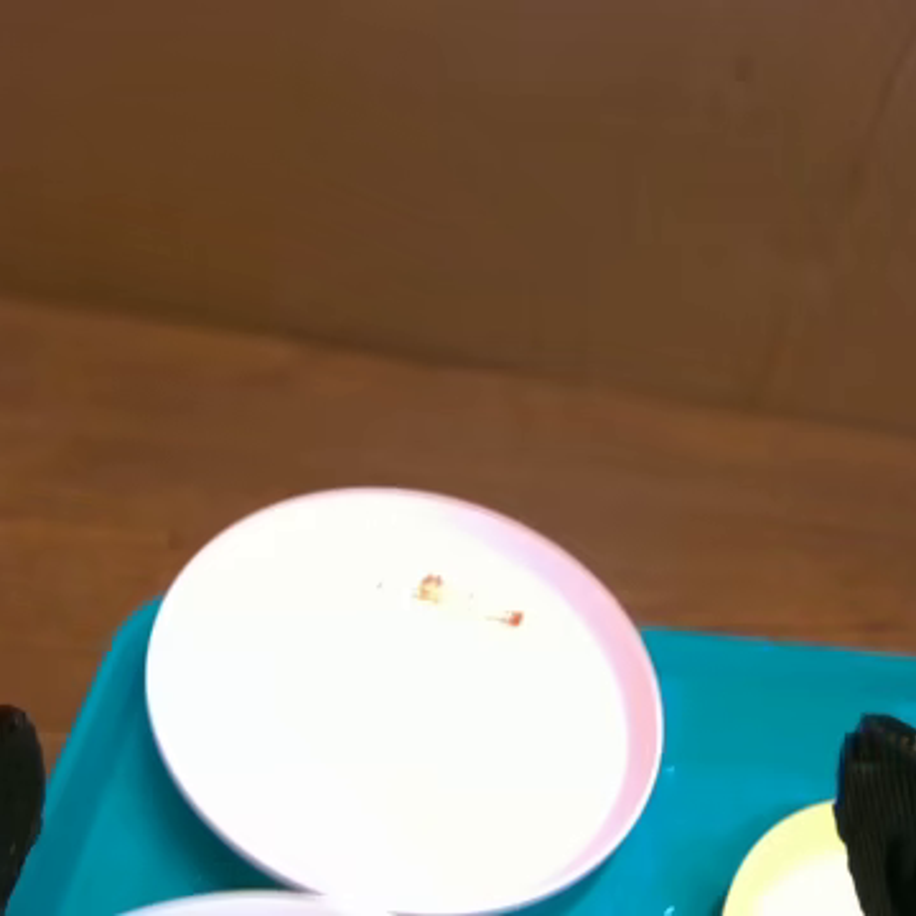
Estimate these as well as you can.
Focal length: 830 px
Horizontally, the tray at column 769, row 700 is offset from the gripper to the right.
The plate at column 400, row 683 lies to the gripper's left.
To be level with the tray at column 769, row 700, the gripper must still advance 206 millimetres.
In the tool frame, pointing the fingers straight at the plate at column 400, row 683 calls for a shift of 15 millimetres left and 144 millimetres down.
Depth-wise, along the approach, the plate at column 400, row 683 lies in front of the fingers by 177 millimetres.
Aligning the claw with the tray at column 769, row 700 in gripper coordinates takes 144 millimetres right and 180 millimetres down.
